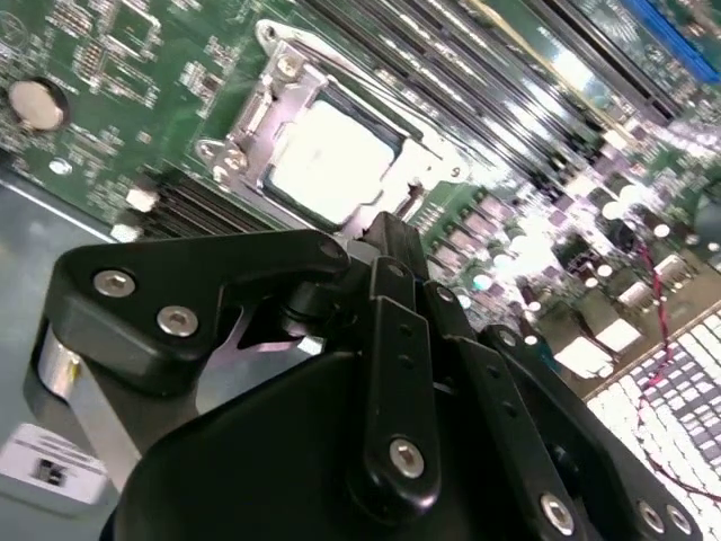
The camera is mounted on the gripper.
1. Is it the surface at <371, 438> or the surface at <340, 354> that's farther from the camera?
surface at <340, 354>
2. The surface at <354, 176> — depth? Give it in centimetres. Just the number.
19.4
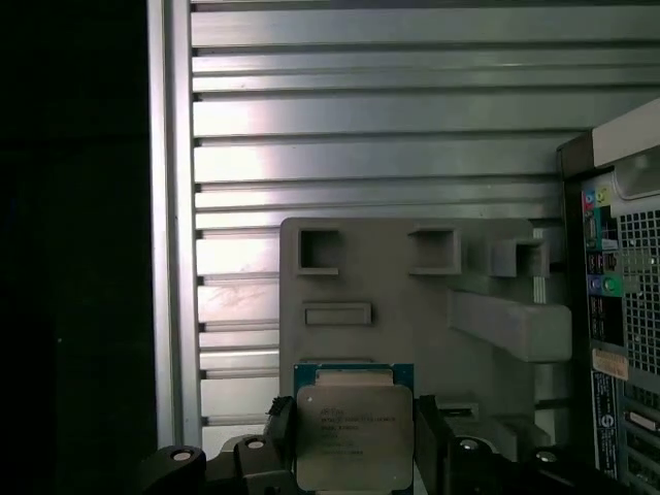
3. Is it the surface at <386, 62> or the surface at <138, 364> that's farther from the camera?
surface at <138, 364>
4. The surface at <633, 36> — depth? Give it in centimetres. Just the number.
36.4
